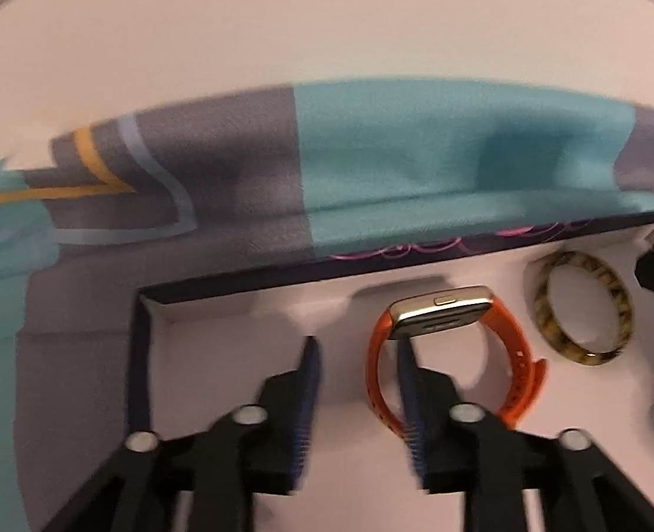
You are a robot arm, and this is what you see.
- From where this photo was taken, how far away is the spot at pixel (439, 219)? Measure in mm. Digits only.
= 176
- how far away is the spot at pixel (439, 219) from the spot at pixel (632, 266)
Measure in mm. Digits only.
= 129
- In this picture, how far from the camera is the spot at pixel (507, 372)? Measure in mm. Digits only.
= 135
